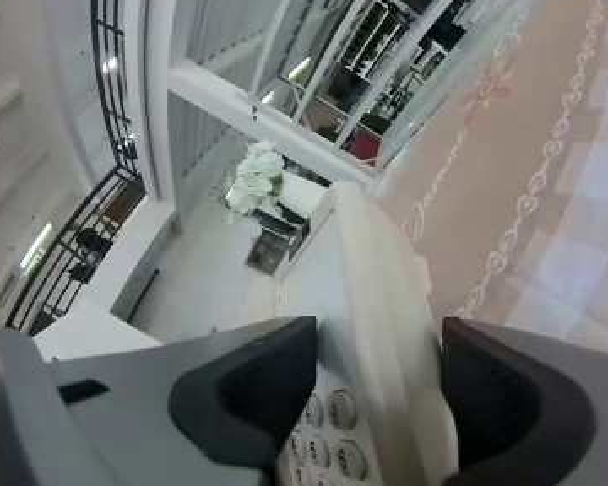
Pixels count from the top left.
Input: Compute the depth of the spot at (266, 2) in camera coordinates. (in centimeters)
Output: 262.8 centimeters
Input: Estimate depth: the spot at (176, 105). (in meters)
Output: 2.352 meters
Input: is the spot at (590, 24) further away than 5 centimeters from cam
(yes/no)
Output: Yes
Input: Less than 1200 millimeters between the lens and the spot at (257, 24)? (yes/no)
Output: No
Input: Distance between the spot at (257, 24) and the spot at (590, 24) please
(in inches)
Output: 163.9 inches
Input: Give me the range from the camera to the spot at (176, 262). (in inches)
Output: 180.3 inches
